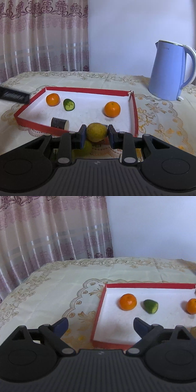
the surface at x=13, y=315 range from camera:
325 mm.
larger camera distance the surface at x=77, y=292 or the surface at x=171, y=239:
The surface at x=171, y=239.
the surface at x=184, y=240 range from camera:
727 mm.
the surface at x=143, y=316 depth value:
257 mm.
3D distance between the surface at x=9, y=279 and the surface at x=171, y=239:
1383 mm.
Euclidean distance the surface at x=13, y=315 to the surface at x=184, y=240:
1328 mm.
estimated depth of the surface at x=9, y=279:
585 mm.
